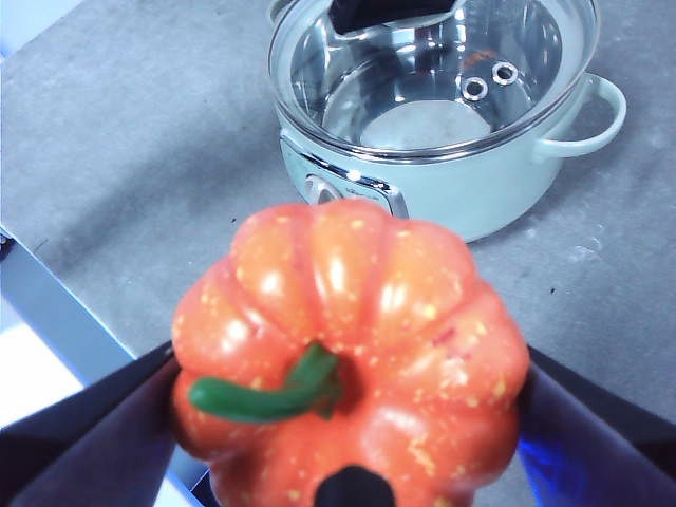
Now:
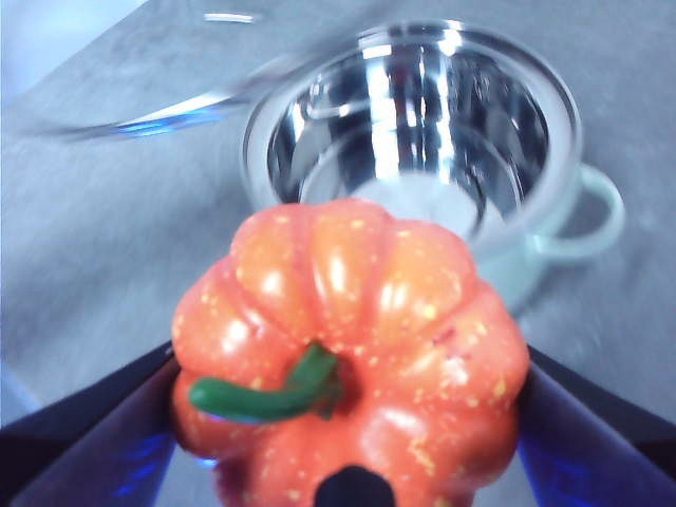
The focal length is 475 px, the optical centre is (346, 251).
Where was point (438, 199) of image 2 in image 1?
[454, 117]
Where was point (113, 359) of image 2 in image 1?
[155, 265]
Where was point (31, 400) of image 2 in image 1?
[83, 301]
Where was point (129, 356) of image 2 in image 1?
[169, 263]
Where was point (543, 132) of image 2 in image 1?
[555, 42]
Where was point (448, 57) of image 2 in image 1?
out of view
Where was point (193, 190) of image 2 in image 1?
[221, 117]
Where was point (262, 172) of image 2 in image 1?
[290, 84]
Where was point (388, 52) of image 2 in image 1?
out of view
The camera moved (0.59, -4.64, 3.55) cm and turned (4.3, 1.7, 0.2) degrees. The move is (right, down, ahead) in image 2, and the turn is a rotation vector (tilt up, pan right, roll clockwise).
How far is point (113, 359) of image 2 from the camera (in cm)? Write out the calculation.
Same point in image 1: (155, 265)
Lens distortion: small
With the camera's turn undone = (155, 265) rotated by (-4.3, -1.7, -0.2) degrees = (137, 302)
Parallax in y = 302 - 359 = -57 px
Pixels from centre = 302 - 251 = 51 px
Depth = (focal length × move down - pixels from centre × move ahead) / parallax = (475 × (-4.64) - 51 × 3.55) / (-57) = (-2204 - 181.05) / (-57) = -2385.05 / (-57) = 41.8 cm
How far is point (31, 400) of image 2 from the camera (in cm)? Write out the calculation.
Same point in image 1: (83, 301)
Lens distortion: small
With the camera's turn undone = (83, 301) rotated by (-4.3, -1.7, -0.2) degrees = (61, 340)
Parallax in y = 340 - 400 = -60 px
Pixels from centre = 340 - 251 = 89 px
Depth = (focal length × move down - pixels from centre × move ahead) / parallax = (475 × (-4.64) - 89 × 3.55) / (-60) = (-2204 - 315.95) / (-60) = -2519.95 / (-60) = 42.0 cm
